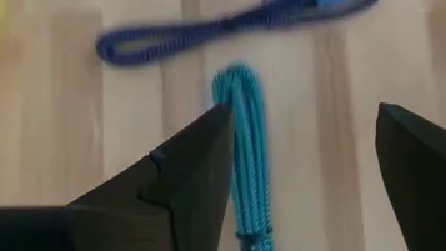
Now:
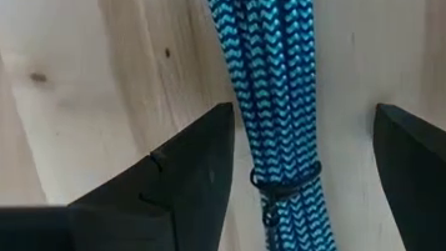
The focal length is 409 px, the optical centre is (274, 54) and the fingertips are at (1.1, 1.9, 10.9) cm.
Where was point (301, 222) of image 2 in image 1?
out of view
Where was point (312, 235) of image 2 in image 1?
out of view
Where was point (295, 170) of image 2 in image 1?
[259, 226]
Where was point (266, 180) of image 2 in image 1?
[243, 233]
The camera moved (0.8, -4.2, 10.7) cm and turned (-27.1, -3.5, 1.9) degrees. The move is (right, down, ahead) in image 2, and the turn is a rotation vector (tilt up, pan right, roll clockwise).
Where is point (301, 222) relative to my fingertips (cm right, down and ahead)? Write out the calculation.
Match in image 1: out of view, so can't triangulate
Depth by eye ≈ 11.1 cm
Right of the camera = (x − centre x) × depth ÷ focal length = (301 − 274) × 11.1 ÷ 409 = 0.7 cm
Down from the camera = (y − centre y) × depth ÷ focal length = (222 − 54) × 11.1 ÷ 409 = 4.6 cm
From the fingertips = (right, down, depth) − fingertips = (0.7, 4.6, 11.1) − (1.1, 1.9, 10.9) = (-0.4, 2.7, 0.2) cm
Between the fingers? no
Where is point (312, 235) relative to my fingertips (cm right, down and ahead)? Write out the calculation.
Match in image 1: out of view, so can't triangulate
Depth by eye ≈ 11.3 cm
Right of the camera = (x − centre x) × depth ÷ focal length = (312 − 274) × 11.3 ÷ 409 = 1.0 cm
Down from the camera = (y − centre y) × depth ÷ focal length = (235 − 54) × 11.3 ÷ 409 = 5.0 cm
From the fingertips = (right, down, depth) − fingertips = (1.0, 5.0, 11.3) − (1.1, 1.9, 10.9) = (-0.1, 3.1, 0.4) cm
Between the fingers? no
